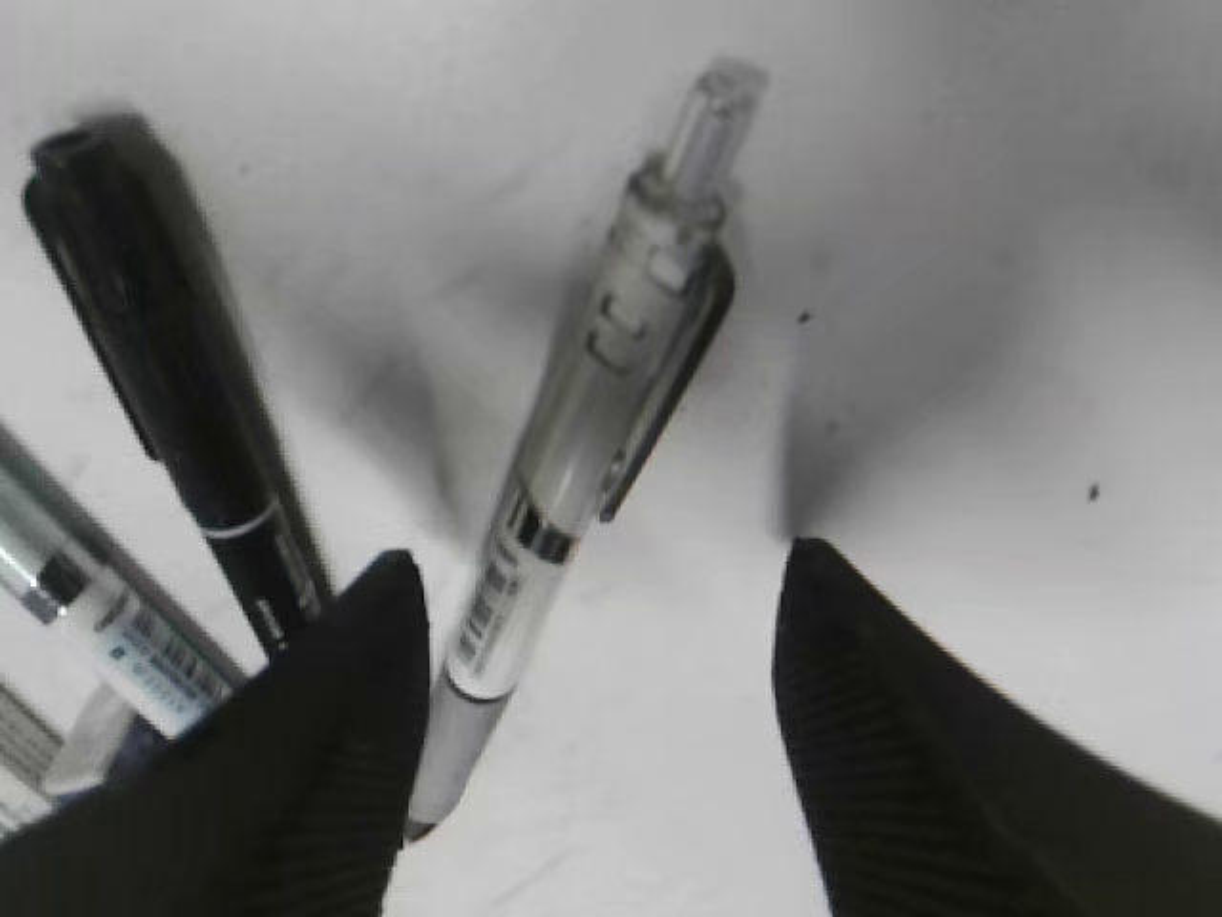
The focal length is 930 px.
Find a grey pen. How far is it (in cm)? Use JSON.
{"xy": [573, 459], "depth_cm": 11.3}
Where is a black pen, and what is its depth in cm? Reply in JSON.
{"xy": [182, 383], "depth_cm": 10.9}
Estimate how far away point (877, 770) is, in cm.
8.4
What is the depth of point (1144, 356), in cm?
11.3
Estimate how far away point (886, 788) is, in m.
0.082
